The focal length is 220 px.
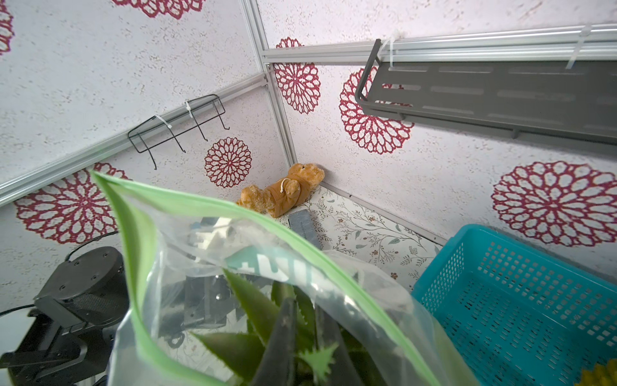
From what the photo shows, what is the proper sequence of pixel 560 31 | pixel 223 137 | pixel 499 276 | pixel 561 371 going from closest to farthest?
pixel 560 31, pixel 561 371, pixel 499 276, pixel 223 137

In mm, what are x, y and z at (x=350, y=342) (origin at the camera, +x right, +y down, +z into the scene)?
(17, 54, 82)

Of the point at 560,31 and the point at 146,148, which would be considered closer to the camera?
the point at 560,31

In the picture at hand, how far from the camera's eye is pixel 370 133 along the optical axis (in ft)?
1.931

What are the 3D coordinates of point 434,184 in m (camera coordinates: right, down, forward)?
(0.317, -0.010, 0.530)

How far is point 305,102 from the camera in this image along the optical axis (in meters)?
0.704

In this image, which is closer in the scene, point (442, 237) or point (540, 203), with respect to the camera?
point (540, 203)

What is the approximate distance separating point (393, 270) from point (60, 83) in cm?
82.6

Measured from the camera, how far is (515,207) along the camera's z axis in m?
0.428

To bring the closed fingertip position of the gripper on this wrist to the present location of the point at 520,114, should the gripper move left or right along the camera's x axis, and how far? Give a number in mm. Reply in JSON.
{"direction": "right", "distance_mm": 282}

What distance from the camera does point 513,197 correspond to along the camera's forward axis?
0.422 meters

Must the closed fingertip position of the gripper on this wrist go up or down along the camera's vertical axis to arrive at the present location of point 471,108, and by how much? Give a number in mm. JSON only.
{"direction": "up", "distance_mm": 161}

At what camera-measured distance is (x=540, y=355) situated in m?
0.367

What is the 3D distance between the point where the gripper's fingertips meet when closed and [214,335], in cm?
3.9

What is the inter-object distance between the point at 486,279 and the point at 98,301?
0.648 metres

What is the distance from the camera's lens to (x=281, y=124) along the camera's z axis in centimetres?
83.9

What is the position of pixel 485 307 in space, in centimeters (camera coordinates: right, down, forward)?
(36.0, 22.1, 43.2)

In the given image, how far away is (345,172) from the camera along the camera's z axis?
0.746 meters

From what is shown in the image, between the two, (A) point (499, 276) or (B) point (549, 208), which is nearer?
(B) point (549, 208)

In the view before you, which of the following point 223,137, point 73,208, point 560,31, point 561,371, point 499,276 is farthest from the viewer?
point 223,137

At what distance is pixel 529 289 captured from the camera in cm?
41.3

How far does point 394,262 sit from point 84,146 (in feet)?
2.580

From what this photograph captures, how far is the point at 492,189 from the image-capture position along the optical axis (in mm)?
442

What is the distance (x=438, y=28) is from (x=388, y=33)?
89 mm

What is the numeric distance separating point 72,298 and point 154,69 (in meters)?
0.533

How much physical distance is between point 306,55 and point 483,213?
1.821 ft

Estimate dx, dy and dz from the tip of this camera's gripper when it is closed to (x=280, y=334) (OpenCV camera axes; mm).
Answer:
(-9, -5, -23)
